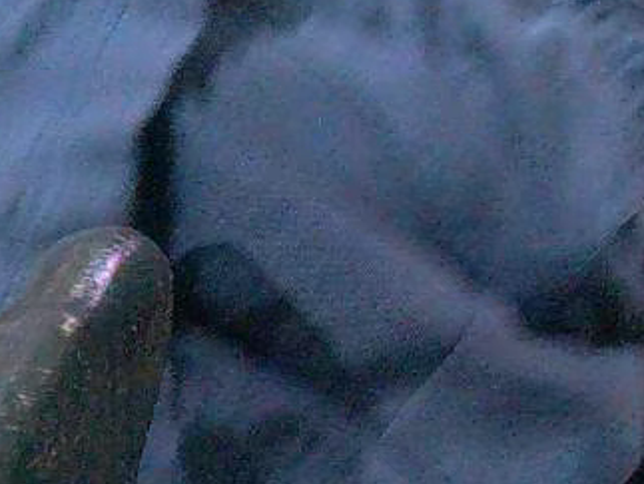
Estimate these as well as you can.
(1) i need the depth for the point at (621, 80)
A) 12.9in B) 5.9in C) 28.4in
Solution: B
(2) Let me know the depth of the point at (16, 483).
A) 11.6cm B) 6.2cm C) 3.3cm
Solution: B
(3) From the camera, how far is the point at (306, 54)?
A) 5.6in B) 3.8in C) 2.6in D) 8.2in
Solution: A
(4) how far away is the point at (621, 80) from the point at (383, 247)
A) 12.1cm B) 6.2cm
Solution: B
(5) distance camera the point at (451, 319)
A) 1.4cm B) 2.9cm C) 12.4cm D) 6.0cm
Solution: C
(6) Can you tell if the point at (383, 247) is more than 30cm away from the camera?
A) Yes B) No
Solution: B
